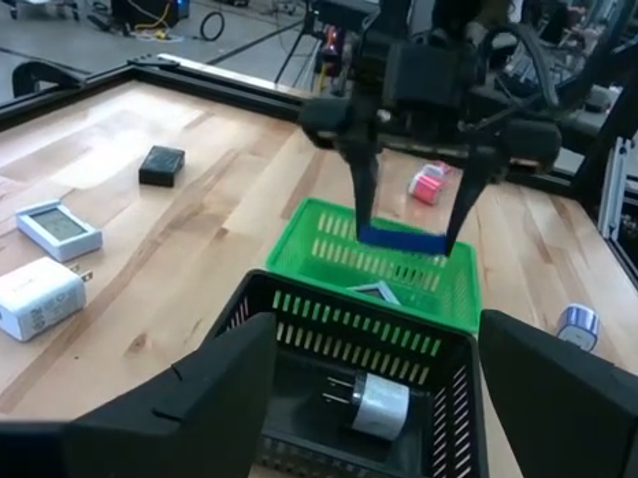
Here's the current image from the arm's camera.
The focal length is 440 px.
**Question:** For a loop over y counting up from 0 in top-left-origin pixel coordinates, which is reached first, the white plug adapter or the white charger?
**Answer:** The white charger.

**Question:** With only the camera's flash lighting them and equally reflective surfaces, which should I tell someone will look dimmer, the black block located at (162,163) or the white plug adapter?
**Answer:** The black block.

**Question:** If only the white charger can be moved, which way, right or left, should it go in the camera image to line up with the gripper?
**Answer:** Right.

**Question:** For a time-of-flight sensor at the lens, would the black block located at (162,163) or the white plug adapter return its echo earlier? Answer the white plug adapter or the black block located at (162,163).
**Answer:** The white plug adapter.

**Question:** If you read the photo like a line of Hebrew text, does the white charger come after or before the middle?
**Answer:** After.

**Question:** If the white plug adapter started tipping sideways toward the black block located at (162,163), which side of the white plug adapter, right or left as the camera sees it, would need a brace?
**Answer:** Left.

